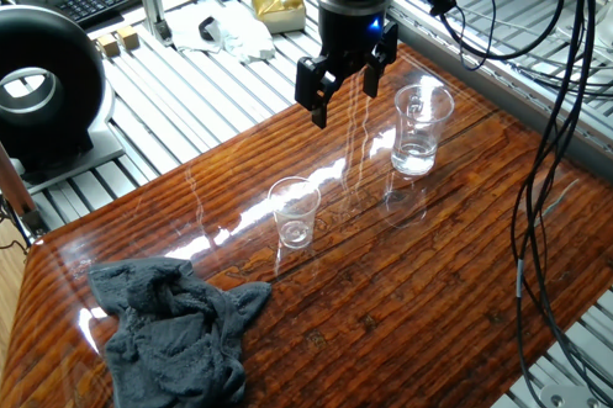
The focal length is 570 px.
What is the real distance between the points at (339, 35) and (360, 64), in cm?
7.6
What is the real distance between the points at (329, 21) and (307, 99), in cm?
9.1
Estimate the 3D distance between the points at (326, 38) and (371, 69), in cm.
11.4
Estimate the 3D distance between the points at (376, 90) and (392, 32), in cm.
8.2
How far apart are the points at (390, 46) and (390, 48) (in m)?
0.004
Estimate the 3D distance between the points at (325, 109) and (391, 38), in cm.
11.8
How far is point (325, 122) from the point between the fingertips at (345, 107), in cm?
4.7
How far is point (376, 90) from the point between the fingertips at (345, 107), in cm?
4.7
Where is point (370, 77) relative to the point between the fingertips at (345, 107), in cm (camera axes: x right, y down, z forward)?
3.2, -3.9, -0.3
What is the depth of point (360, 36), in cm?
61.8
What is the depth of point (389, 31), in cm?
68.9
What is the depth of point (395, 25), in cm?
68.4
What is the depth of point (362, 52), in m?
0.67
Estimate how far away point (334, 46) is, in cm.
63.2
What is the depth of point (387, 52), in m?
0.71
